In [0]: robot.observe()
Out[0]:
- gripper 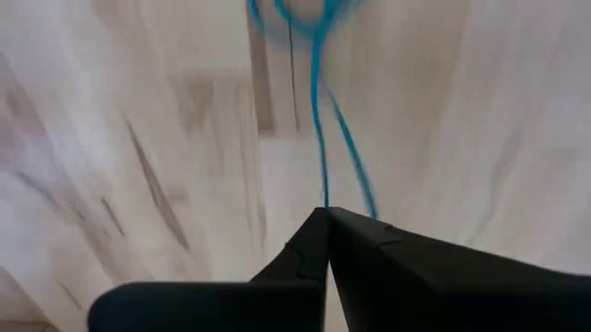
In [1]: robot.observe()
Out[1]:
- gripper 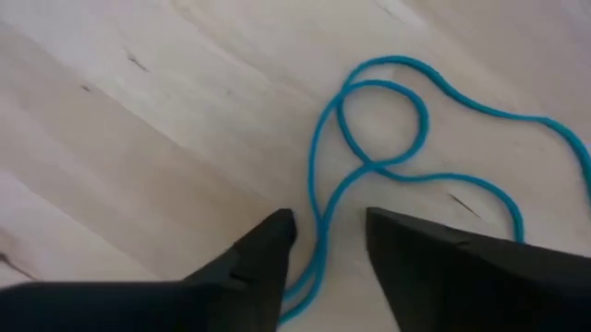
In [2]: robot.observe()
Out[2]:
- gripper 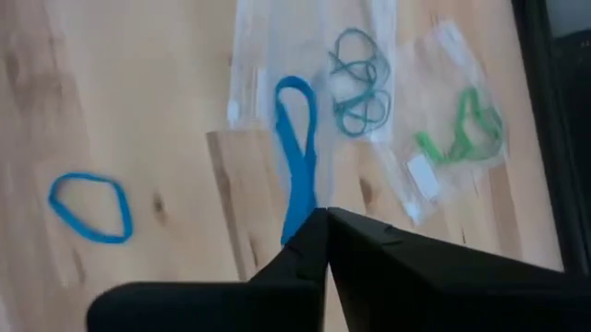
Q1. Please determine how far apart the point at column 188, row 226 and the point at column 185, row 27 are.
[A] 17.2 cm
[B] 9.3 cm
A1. A

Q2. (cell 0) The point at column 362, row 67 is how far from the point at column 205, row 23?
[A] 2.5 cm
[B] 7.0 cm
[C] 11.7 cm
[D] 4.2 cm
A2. B

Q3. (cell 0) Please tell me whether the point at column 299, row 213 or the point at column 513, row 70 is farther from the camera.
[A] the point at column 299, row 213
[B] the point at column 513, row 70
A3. A

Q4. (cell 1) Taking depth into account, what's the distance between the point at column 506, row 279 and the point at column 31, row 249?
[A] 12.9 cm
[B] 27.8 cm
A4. A

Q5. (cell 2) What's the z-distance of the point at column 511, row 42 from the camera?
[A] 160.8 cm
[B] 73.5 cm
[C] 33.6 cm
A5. C

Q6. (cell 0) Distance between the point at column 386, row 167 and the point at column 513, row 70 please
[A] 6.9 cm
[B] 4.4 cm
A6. A

